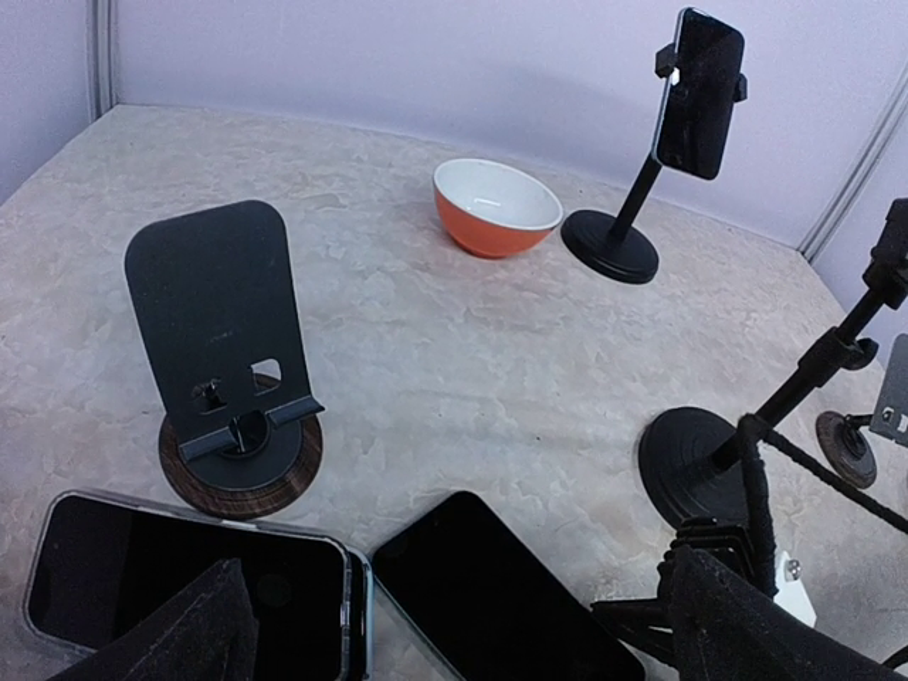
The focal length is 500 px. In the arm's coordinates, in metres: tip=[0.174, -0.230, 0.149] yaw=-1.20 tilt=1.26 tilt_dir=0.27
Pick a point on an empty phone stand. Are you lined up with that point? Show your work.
Empty phone stand: at (227, 355)
Spot straight below the gripper: (374, 669)
Gap right in the image ~ -0.082 m
Gap up in the image ~ 0.105 m
Image right, in the arm's axes = (cos(yaw), sin(yaw)) = (cos(-1.20), sin(-1.20)) = (0.362, -0.932)
Image up, in the arm's axes = (-sin(yaw), cos(yaw)) = (0.932, 0.362)
Move = gap right * image right + gap up * image up = -0.082 * (0.362, -0.932) + 0.105 * (0.932, 0.362) = (0.068, 0.114) m
Target = tip + move = (0.174, -0.230) + (0.068, 0.114) = (0.242, -0.116) m
Distance to move = sqrt(0.068**2 + 0.114**2) = 0.133 m
Lined up (within 0.02 m)? 0.133 >= 0.02, so no
